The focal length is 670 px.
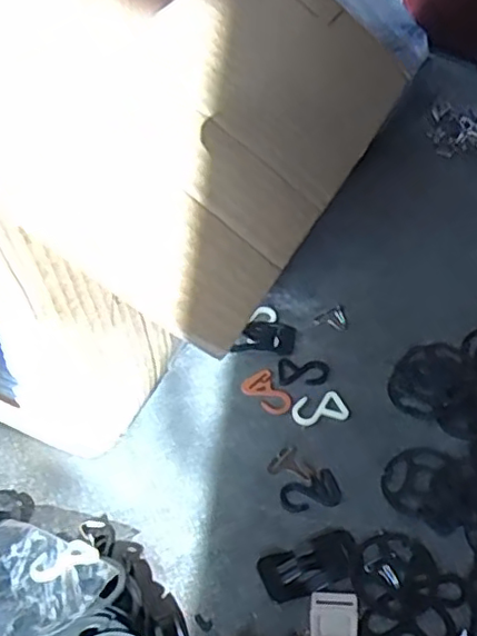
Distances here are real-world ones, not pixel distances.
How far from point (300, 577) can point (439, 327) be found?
0.852 ft

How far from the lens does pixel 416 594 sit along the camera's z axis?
0.430 meters

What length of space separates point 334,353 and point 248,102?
24.5cm

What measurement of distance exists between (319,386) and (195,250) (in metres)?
0.240

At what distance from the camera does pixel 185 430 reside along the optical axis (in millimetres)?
526

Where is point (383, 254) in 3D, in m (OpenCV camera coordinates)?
(0.138, -0.060, 0.640)

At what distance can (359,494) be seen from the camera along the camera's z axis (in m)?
0.482

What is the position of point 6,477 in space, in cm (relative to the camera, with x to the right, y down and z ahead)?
(-17.7, 12.2, 50.6)

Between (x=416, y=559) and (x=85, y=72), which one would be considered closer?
(x=416, y=559)

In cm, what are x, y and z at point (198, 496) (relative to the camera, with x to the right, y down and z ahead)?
(-3.0, 13.4, 48.7)

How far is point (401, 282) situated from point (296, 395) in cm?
15.8

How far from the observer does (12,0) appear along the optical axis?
2.030 feet

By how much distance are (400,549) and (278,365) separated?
18.4 centimetres

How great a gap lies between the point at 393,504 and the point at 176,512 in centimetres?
16.0

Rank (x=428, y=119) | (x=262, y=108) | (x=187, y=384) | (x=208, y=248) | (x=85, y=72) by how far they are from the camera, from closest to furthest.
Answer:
(x=208, y=248)
(x=262, y=108)
(x=187, y=384)
(x=85, y=72)
(x=428, y=119)

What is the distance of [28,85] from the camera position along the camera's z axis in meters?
0.719

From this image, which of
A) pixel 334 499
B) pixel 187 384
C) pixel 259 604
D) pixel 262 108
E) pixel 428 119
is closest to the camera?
pixel 262 108

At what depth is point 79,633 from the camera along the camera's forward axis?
1.270ft

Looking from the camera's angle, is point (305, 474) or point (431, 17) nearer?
point (305, 474)

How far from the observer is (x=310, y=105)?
0.411m

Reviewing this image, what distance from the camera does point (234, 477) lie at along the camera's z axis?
49.6 cm

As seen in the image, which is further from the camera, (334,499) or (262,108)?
(334,499)

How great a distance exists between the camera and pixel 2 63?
705mm
